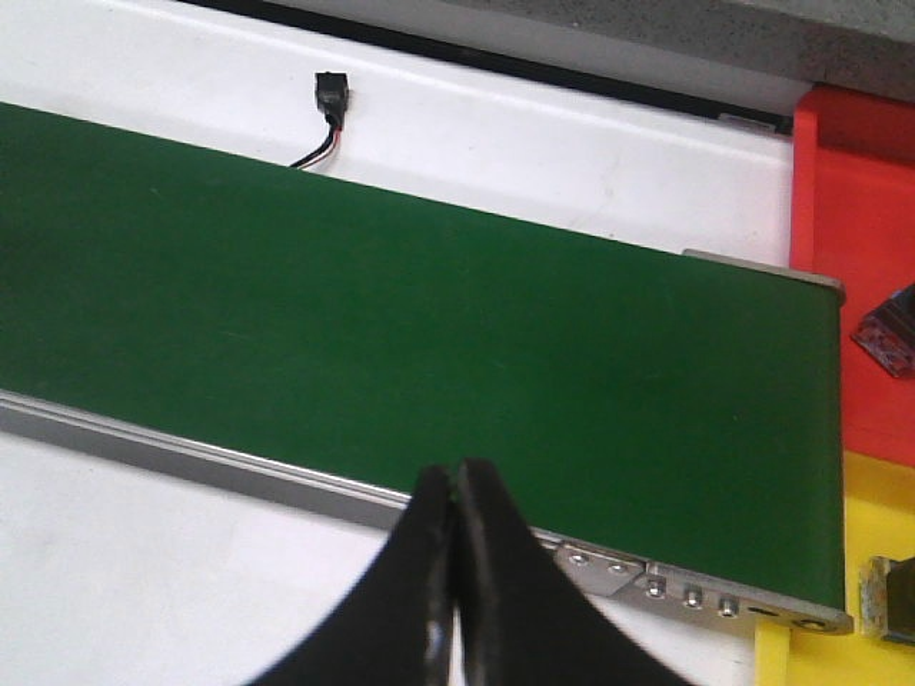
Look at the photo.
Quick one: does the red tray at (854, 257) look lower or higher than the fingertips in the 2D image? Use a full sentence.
The red tray at (854, 257) is higher in the 2D image.

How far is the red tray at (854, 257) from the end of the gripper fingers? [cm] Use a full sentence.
The separation between the fingertips and the red tray at (854, 257) measures 40.3 cm.

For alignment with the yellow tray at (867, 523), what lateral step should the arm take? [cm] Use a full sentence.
In the left-right direction, the yellow tray at (867, 523) is displaced from the claw by 20.1 cm to the right.

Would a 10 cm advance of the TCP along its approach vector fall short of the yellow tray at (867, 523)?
yes

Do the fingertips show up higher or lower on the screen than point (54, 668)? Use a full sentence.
The fingertips are higher in the 2D image.

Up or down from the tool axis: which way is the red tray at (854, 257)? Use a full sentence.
In the gripper's frame, the vertical direction toward the red tray at (854, 257) is down.

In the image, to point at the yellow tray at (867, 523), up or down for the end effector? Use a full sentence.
In the gripper's camera frame, the direction toward the yellow tray at (867, 523) is down.

